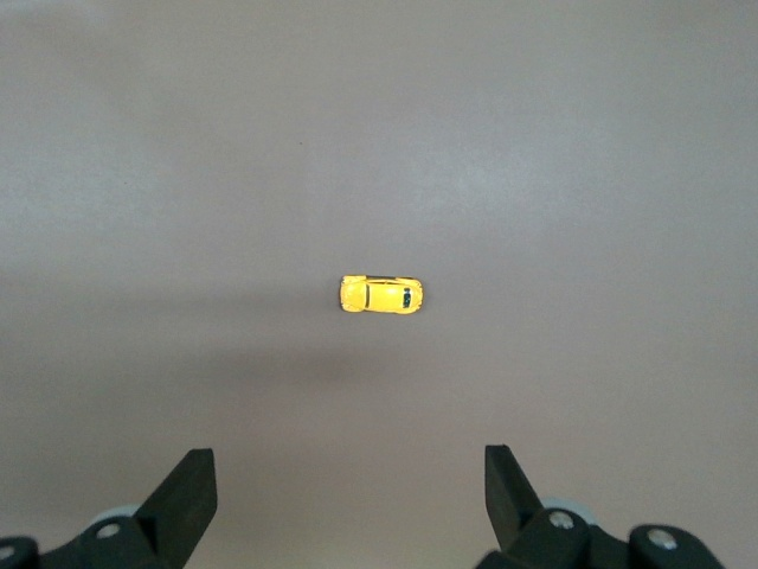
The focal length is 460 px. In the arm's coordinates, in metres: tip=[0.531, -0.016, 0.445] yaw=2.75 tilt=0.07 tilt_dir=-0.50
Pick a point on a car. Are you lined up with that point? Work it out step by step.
Car: at (381, 294)
Where the gripper would land: (392, 298)
Gap right in the image ≈ -0.013 m
Gap up in the image ≈ 0.005 m
Image right, in the arm's axes = (cos(yaw), sin(yaw)) = (cos(2.75), sin(2.75)) = (-0.924, 0.382)
Image up, in the arm's axes = (-sin(yaw), cos(yaw)) = (-0.382, -0.924)
Move = gap right × image right + gap up × image up = -0.013 × (-0.924, 0.382) + 0.005 × (-0.382, -0.924) = (0.010, -0.010) m
Target = tip + move = (0.531, -0.016) + (0.010, -0.010) = (0.541, -0.026) m
Distance to move = √(0.010² + (-0.010)²) = 0.014 m
Lined up (within 0.02 m)? 0.014 < 0.02, so yes
